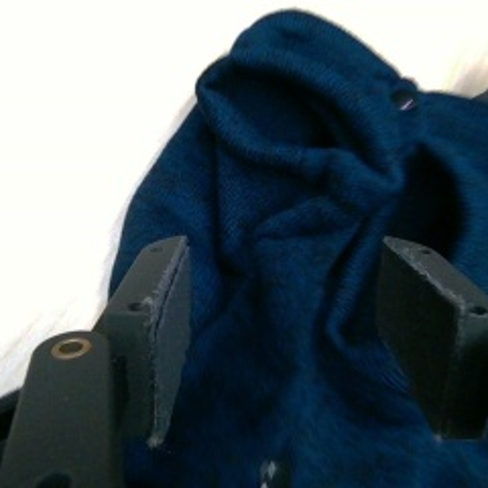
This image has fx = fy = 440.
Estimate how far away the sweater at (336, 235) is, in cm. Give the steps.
Physical size ≈ 17.1 cm
Edges: (291, 455), (374, 55)
Apparent size = √((374 − 291)² + (455 − 55)²) = 409 px
Depth = focal length × physical size / apparent size = 440 × 17.1 / 409 = 18.4 cm
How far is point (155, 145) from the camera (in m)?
0.202
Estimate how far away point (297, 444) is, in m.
0.159
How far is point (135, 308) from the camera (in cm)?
7.5
